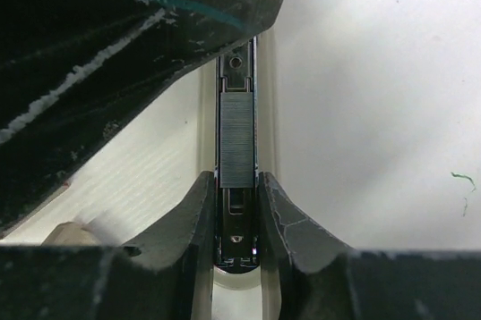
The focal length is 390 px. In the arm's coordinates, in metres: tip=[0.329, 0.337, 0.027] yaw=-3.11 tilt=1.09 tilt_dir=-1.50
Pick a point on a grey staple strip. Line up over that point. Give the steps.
Grey staple strip: at (236, 102)
Going straight down, the gripper lands at: (236, 176)
Error right in the image ≈ 0.002 m
Error up in the image ≈ 0.024 m
Image right, in the arm's axes = (cos(yaw), sin(yaw)) = (cos(-3.11), sin(-3.11)) = (-1.000, -0.032)
Image up, in the arm's axes = (-sin(yaw), cos(yaw)) = (0.032, -1.000)
Move = error right × image right + error up × image up = 0.002 × (-1.000, -0.032) + 0.024 × (0.032, -1.000) = (-0.001, -0.024) m
Target = tip + move = (0.329, 0.337) + (-0.001, -0.024) = (0.328, 0.313) m
Length of the move = √((-0.001)² + (-0.024)²) = 0.024 m
Already lined up (within 0.02 m)? 0.024 ≥ 0.02, so no
